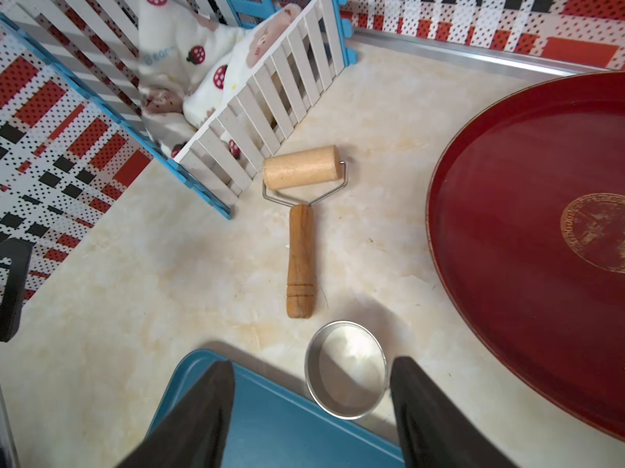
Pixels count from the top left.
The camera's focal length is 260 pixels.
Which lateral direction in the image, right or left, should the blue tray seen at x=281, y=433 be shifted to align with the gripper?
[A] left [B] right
B
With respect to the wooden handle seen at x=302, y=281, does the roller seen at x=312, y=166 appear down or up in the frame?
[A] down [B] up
B
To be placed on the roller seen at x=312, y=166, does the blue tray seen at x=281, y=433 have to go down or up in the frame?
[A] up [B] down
A
